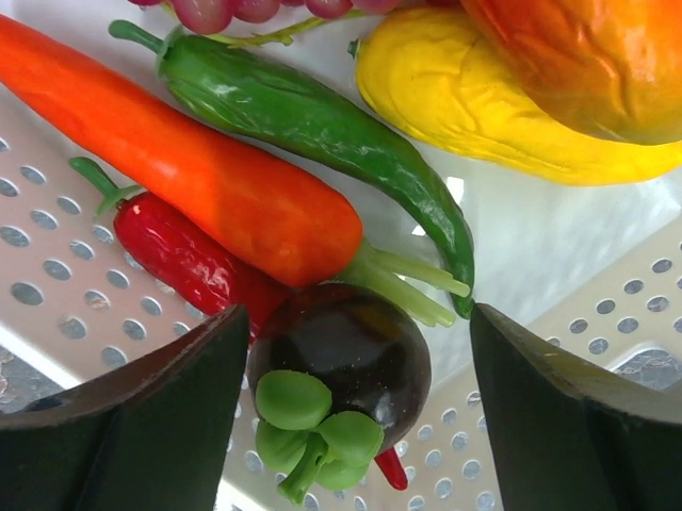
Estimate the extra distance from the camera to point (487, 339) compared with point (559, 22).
approx. 0.026 m
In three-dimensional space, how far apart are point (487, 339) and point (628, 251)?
approx. 0.130 m
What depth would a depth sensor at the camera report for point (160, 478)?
approx. 0.085 m
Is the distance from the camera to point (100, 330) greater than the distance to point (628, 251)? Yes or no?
no
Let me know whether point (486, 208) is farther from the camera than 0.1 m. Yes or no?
yes
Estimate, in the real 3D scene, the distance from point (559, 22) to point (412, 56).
approx. 0.049 m
